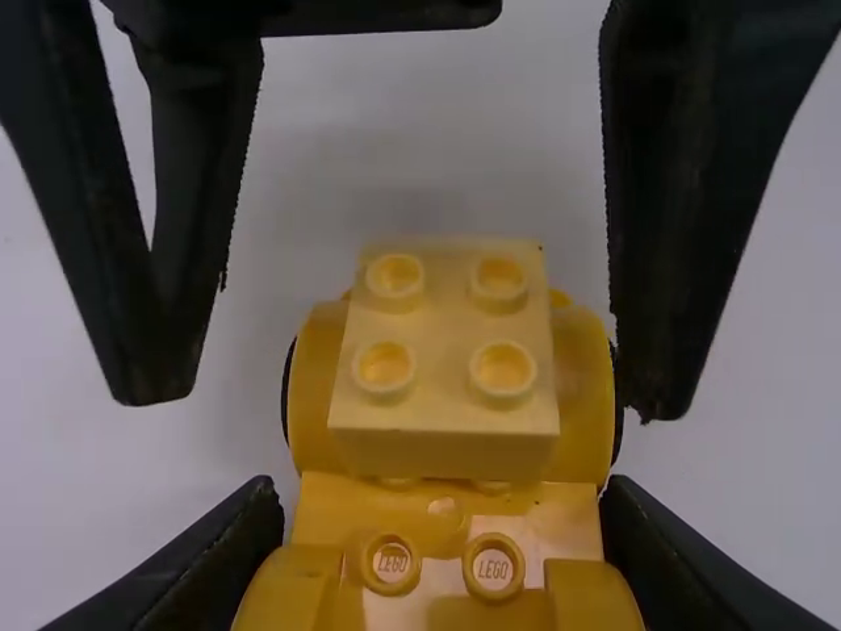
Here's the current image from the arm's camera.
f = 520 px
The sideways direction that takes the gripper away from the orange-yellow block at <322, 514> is right.
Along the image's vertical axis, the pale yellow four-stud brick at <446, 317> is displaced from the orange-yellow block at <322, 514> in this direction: up.
